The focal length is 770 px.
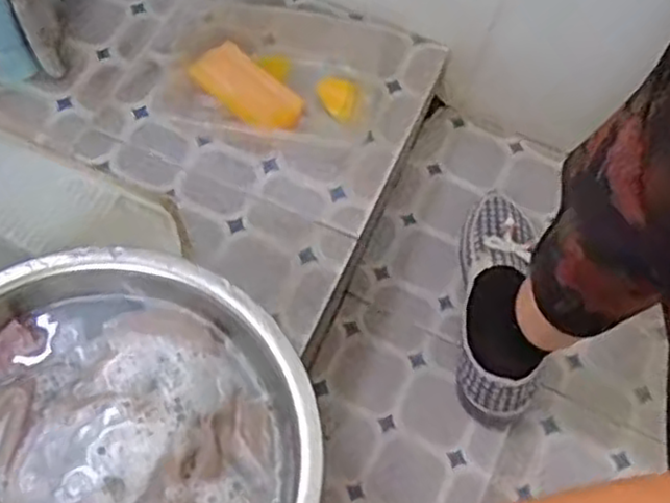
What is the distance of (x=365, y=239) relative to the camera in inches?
33.66

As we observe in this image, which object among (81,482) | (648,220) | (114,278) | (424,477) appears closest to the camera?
(648,220)

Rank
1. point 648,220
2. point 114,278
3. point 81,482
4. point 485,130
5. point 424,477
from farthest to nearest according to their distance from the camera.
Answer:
1. point 485,130
2. point 424,477
3. point 114,278
4. point 81,482
5. point 648,220

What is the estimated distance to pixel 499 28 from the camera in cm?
82.8

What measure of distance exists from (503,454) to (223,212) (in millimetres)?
365

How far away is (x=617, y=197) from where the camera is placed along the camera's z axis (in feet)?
1.669

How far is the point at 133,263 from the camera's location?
61.1 cm

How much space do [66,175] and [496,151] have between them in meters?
0.495

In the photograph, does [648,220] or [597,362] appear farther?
[597,362]

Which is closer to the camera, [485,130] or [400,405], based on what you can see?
[400,405]

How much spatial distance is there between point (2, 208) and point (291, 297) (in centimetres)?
30.2

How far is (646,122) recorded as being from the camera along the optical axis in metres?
0.479

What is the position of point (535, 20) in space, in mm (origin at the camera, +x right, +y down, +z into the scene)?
(209, -241, 807)

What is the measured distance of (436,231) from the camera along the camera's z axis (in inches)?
33.87

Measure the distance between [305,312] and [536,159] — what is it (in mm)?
384

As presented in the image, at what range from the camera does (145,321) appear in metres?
0.617

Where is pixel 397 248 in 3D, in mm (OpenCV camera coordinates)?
(69, -3, 853)

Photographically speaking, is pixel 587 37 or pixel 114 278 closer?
pixel 114 278

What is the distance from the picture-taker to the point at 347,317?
0.817 meters

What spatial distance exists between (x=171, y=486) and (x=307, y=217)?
0.302m

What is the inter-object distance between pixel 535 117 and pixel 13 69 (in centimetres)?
58.2

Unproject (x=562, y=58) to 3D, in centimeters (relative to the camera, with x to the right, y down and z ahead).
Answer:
(24.4, -20.7, 83.4)

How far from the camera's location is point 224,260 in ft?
2.318
